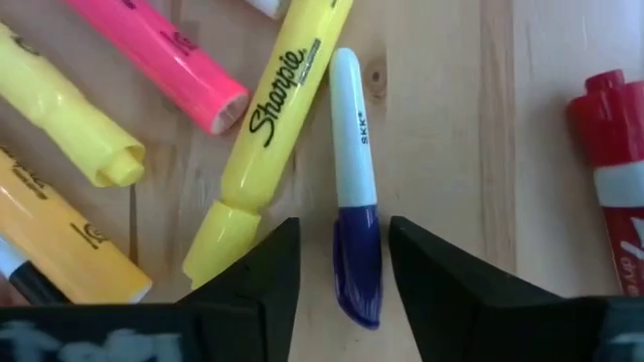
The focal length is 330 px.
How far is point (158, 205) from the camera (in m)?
0.105
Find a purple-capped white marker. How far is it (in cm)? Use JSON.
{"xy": [354, 241], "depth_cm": 9.5}
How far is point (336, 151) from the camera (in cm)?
10.0
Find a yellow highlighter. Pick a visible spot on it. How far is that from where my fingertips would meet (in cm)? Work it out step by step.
Where the fingertips would meet: pixel (351, 235), depth ≈ 10.9 cm
Yellow highlighter: pixel (267, 125), depth ≈ 9.1 cm
Ahead = object depth - fingertip depth = 9.1 - 10.9 = -1.8 cm
Right of the fingertips ≈ -2.5 cm
Down from the fingertips ≈ -3.4 cm
Distance = √(ahead² + right² + down²) = √((-1.8)² + (-2.5)² + (-3.4)²) = 4.6 cm
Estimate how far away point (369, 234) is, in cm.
9.6
